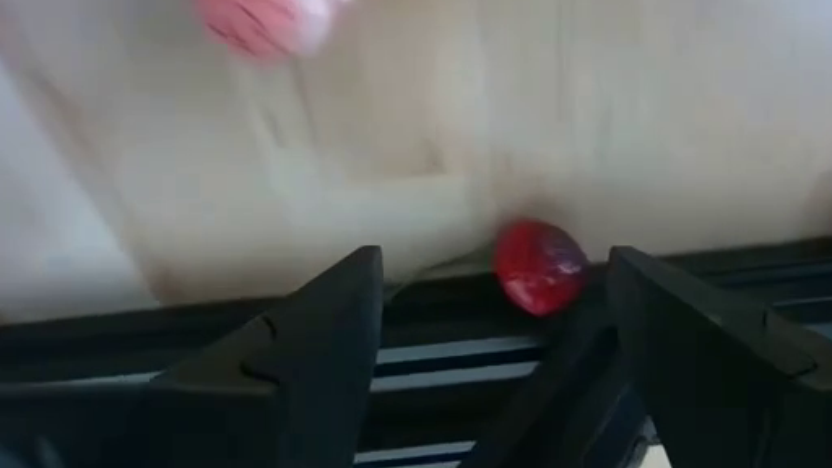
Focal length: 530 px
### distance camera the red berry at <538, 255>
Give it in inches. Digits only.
5.1

